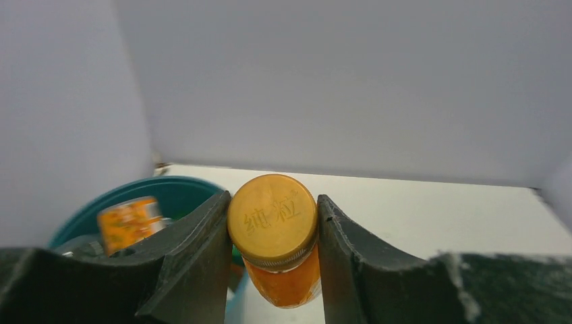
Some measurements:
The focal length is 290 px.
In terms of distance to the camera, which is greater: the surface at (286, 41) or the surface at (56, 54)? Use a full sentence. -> In this photo, of the surface at (286, 41) and the surface at (56, 54), the more distant one is the surface at (286, 41).
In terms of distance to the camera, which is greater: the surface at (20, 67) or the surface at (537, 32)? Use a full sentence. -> In this photo, of the surface at (20, 67) and the surface at (537, 32), the more distant one is the surface at (537, 32).
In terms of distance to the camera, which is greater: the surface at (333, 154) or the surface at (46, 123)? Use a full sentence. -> In this photo, of the surface at (333, 154) and the surface at (46, 123), the more distant one is the surface at (333, 154).
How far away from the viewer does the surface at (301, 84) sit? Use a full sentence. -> The camera sees the surface at (301, 84) at a depth of 687 mm.
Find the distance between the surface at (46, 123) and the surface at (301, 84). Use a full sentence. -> distance from the surface at (46, 123) to the surface at (301, 84) is roughly 486 mm
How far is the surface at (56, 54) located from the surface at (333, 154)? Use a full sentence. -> Going straight from the surface at (56, 54) to the surface at (333, 154) covers 638 mm.
